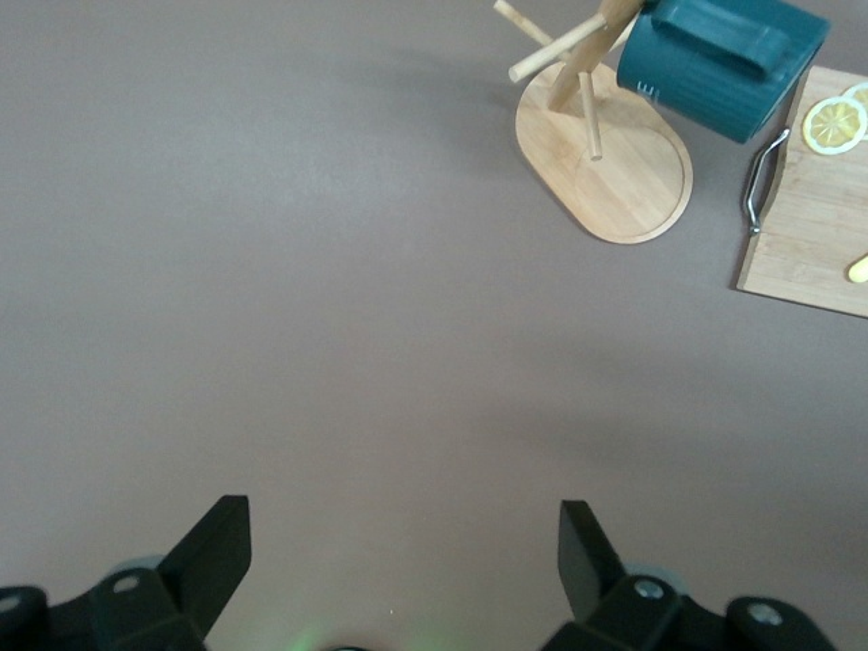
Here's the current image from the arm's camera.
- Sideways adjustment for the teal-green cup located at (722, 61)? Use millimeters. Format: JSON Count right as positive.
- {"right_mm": 176}
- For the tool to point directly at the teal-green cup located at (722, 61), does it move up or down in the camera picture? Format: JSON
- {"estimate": "up"}
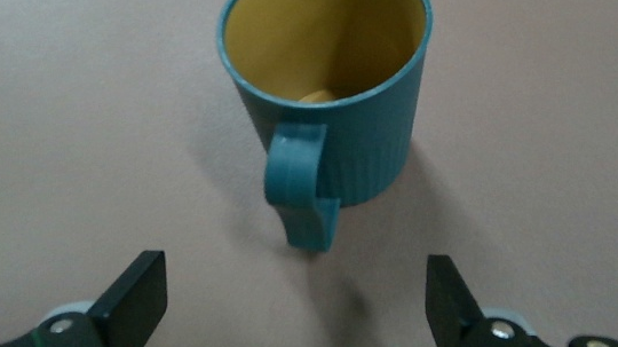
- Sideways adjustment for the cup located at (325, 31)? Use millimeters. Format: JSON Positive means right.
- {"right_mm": 10}
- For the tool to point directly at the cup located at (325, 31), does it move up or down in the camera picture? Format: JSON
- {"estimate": "up"}
